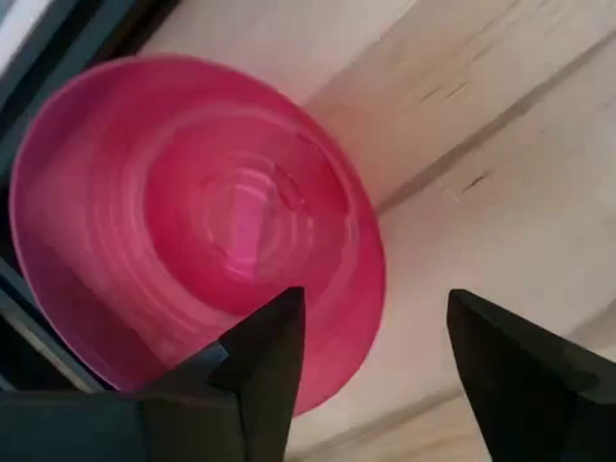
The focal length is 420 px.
**Question:** Based on this photo, what's the distance between point (81, 185) and point (419, 221) in inches?
**Answer:** 4.5 in

**Question:** From where this photo was taken, how far away is point (276, 236) in inches?
**Answer:** 6.0 in

**Question:** Now find how far point (64, 312) is from point (276, 236). (Unit: inches)
**Answer:** 3.0 in

**Question:** Now find how far point (497, 194) is from point (30, 189). (Unit: inches)
**Answer:** 6.0 in

